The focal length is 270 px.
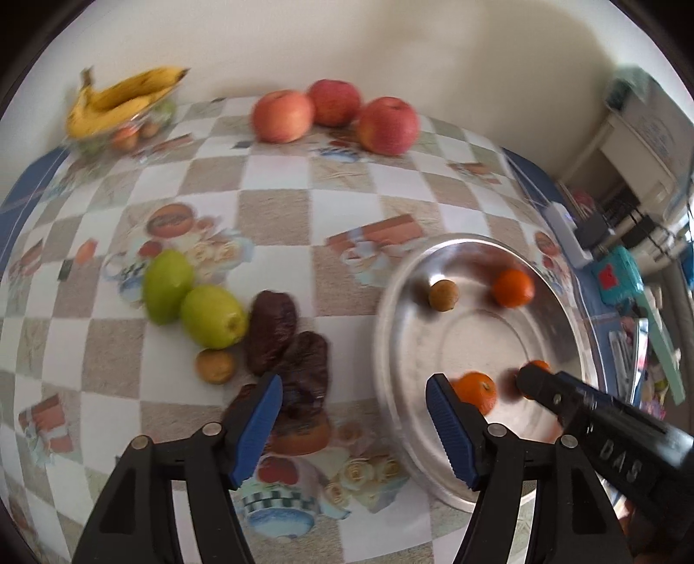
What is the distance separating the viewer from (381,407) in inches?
5.63

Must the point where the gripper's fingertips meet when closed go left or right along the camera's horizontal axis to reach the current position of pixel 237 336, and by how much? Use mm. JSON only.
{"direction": "left", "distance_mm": 67}

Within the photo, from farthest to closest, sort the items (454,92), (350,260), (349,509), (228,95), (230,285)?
1. (454,92)
2. (228,95)
3. (350,260)
4. (230,285)
5. (349,509)

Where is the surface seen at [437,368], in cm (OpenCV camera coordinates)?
(6.6, 4.9, 19.5)

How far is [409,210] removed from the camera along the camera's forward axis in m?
0.25

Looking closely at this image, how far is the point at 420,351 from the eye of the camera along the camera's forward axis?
0.646 ft

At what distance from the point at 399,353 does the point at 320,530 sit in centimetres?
13.9

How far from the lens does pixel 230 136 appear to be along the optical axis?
260 mm

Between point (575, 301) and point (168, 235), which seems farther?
point (575, 301)

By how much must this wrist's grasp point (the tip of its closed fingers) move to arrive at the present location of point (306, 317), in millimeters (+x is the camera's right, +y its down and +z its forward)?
(-32, -26, 59)

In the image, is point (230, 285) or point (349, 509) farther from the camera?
point (230, 285)

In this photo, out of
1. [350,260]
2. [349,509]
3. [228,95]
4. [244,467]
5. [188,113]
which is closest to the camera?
[244,467]

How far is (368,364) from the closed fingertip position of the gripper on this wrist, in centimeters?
5.6

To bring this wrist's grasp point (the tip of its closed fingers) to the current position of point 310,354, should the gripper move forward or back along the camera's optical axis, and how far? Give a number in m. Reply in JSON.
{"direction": "forward", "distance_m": 0.028}

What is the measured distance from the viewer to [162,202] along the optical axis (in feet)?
0.65

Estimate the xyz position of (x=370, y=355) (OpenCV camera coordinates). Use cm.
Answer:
(1.3, 3.6, 18.8)

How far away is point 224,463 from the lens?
6.1 cm

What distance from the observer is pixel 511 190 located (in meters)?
0.35

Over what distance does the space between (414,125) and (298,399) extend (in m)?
0.31

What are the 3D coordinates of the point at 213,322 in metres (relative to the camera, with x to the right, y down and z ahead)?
(-0.078, 0.010, 0.137)

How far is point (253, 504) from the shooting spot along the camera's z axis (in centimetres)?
12.6

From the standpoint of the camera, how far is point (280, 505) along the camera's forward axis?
0.13 meters

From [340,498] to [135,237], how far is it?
269 millimetres

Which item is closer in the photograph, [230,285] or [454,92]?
[230,285]

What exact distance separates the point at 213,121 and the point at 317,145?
167 millimetres

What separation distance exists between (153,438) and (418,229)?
0.28 metres

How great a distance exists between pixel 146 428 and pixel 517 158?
709 mm
